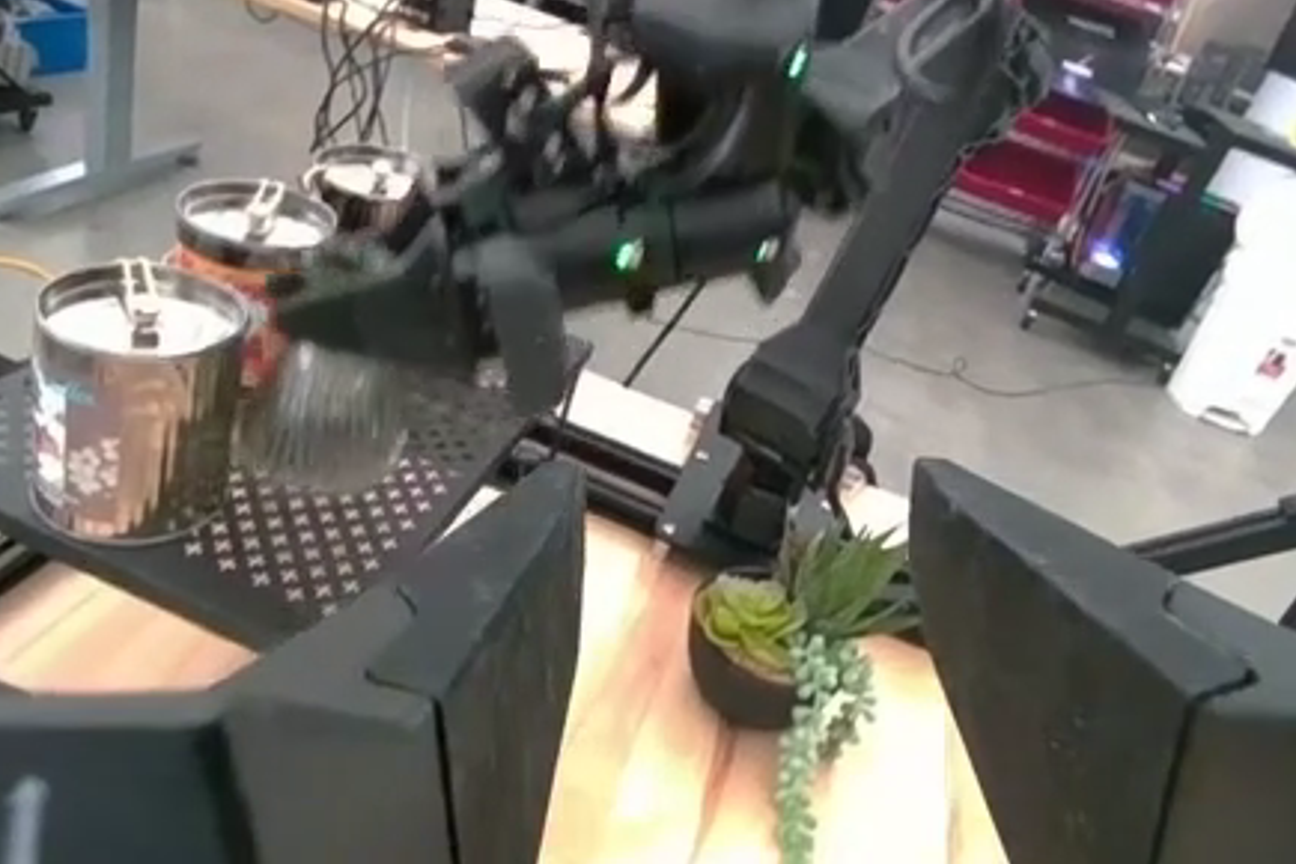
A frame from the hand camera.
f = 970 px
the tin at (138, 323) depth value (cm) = 37.2
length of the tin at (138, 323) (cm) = 11.5
